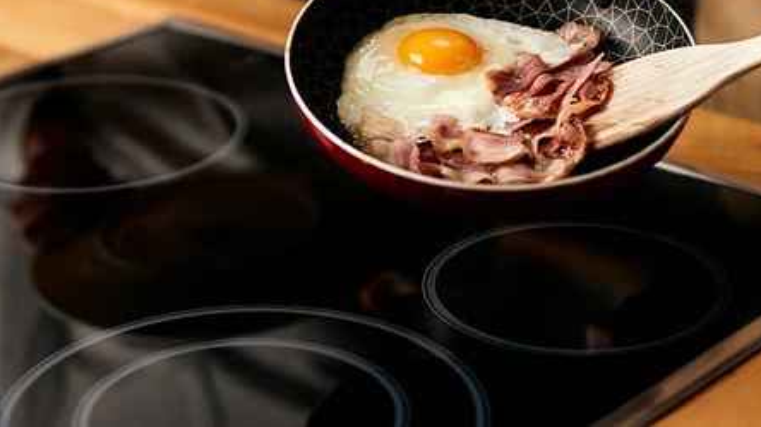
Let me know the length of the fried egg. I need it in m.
0.127 m.
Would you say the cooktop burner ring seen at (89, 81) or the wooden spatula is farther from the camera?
The cooktop burner ring.
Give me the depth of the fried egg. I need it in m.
1.075 m.
